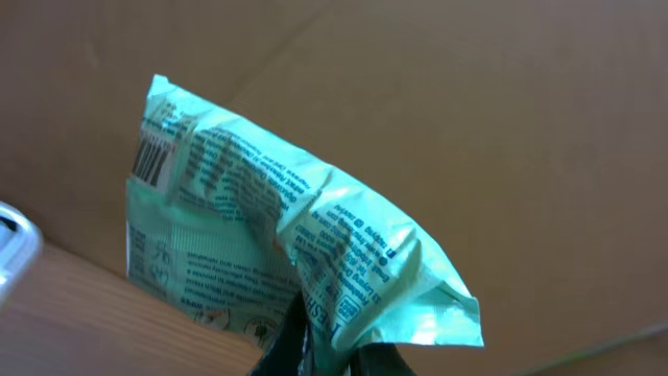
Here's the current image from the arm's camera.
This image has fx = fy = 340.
Q: Is the point at (221,161) out past 70 mm from the camera?
Options: Yes | No
A: Yes
Q: How far away does the point at (103,342) sit from the point where this was shot?
Options: 88 mm | 44 mm | 353 mm | 176 mm
A: 353 mm
Q: How far back from the lens is the point at (376,286)?
Options: 37 mm | 74 mm
A: 74 mm
